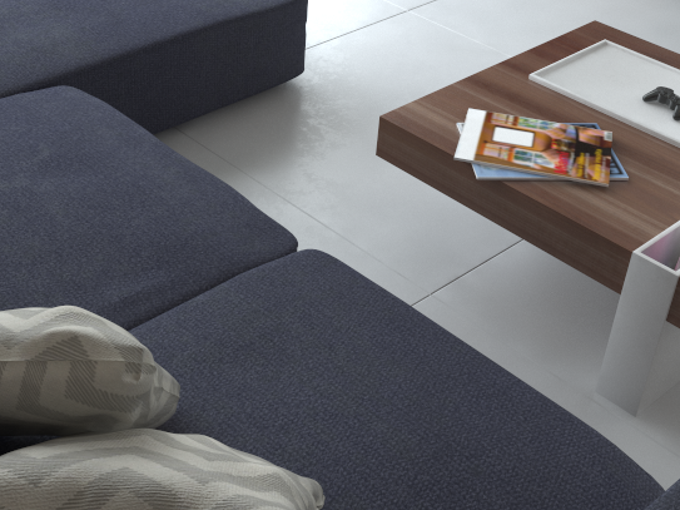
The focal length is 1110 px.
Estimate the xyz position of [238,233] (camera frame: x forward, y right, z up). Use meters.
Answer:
(2.09, -0.19, 0.04)

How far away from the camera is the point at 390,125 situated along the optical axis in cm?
239

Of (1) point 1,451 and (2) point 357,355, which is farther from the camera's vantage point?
(2) point 357,355

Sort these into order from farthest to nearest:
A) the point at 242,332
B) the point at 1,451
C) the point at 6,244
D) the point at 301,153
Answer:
1. the point at 301,153
2. the point at 6,244
3. the point at 242,332
4. the point at 1,451

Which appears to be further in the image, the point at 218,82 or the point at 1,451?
the point at 218,82

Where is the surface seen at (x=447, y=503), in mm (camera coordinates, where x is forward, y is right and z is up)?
(1574, 147, -342)

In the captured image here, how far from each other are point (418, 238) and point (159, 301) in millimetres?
889

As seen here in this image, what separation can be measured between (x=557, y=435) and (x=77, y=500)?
0.81 metres

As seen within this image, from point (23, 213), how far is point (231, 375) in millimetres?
578

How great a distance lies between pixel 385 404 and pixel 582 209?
0.67 meters

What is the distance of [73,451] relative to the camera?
126 cm

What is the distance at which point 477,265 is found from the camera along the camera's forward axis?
257 cm

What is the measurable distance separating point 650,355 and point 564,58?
87 cm

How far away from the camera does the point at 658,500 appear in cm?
138

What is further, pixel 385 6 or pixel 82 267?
pixel 385 6

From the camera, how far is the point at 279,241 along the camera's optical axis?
6.89 feet

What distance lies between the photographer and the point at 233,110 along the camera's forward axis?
3064 millimetres

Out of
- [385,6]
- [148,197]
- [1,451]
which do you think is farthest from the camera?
[385,6]

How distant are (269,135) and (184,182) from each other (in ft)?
2.57

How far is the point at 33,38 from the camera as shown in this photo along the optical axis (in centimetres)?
263

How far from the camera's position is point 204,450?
4.35 ft

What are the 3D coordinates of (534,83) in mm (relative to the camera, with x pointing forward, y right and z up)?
(2573, 446, 396)

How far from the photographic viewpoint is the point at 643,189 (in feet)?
7.33
